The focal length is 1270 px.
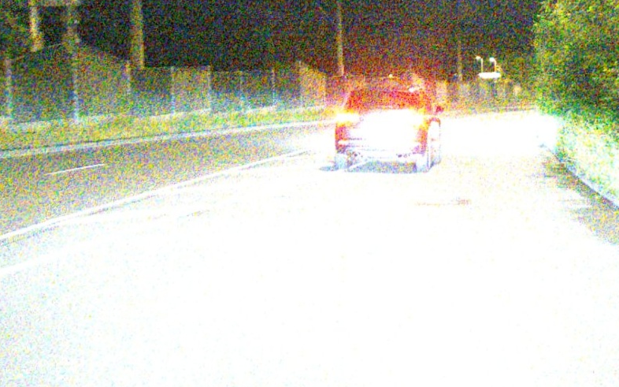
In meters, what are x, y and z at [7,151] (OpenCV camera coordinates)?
(-6.74, -0.91, 29.22)

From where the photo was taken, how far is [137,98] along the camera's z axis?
40.3 m

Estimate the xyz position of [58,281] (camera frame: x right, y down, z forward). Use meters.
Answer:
(-1.98, 0.66, 10.41)

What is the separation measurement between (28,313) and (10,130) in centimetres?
2378

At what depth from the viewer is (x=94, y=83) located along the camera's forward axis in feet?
122

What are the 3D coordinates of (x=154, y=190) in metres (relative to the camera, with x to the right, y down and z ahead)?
(-2.35, -0.06, 19.73)

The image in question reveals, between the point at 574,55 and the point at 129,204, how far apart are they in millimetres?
13637

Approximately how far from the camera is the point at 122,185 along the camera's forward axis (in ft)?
68.9

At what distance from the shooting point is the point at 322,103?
62220mm

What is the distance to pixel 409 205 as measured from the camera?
687 inches

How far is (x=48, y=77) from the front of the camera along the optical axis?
34124 mm

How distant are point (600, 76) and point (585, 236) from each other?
11.2 m

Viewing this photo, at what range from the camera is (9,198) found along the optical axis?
18.7 m

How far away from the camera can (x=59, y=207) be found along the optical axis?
17.2 metres

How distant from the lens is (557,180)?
22414 mm
